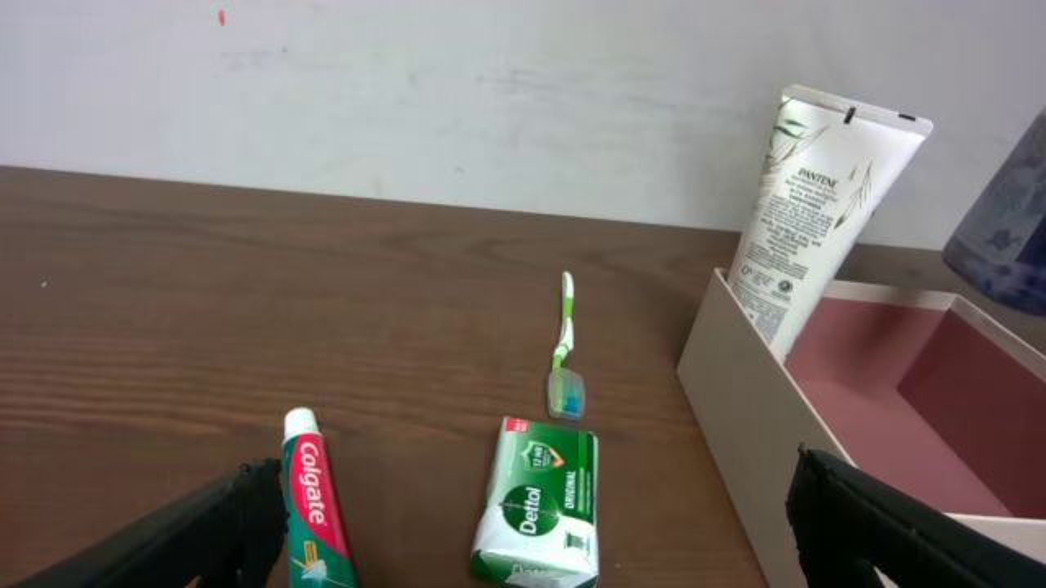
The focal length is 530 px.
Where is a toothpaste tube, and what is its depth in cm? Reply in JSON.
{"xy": [317, 544], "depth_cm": 23.5}
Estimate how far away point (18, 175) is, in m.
0.54
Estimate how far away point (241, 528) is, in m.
0.08
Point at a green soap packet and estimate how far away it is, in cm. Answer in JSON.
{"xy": [535, 547], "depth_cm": 23.7}
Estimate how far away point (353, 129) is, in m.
0.56
